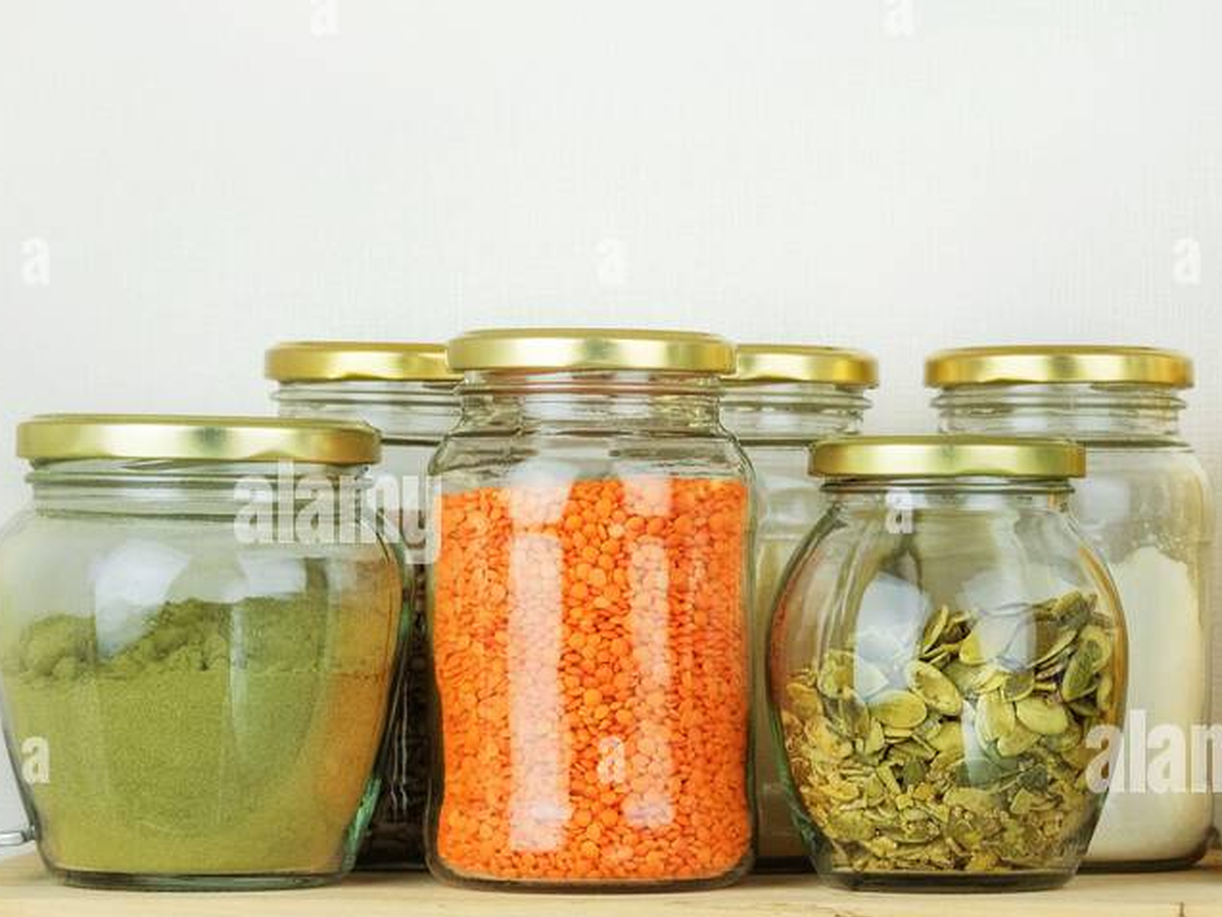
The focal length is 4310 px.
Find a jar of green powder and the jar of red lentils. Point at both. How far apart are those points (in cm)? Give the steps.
Jar of green powder: at (194, 645), depth: about 98.8 cm
Jar of red lentils: at (591, 614), depth: about 99.1 cm
Difference across the image: about 9.1 cm
Depth difference = 99.1 - 98.8 = 0.3 cm
Distance = sqrt(difference across the image^2 + depth difference^2) = sqrt(9.1^2 + 0.3^2) = 9.1 cm
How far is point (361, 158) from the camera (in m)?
1.16
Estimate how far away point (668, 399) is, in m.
1.01
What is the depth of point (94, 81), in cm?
116.0
